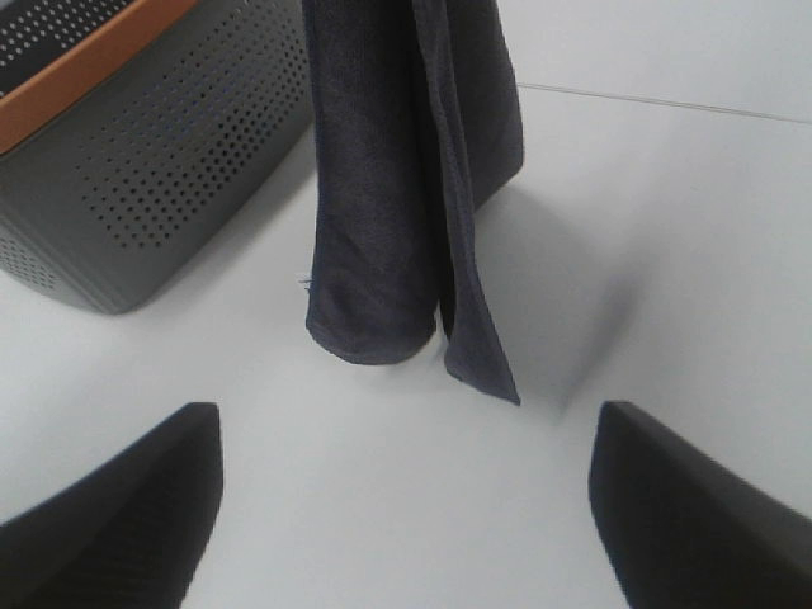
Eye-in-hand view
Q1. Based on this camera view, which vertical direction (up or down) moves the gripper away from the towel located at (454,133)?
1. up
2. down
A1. 2

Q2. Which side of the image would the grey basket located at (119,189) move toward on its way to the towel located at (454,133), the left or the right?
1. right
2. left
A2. 1

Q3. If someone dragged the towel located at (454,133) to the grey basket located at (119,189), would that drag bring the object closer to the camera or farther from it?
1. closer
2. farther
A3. 2

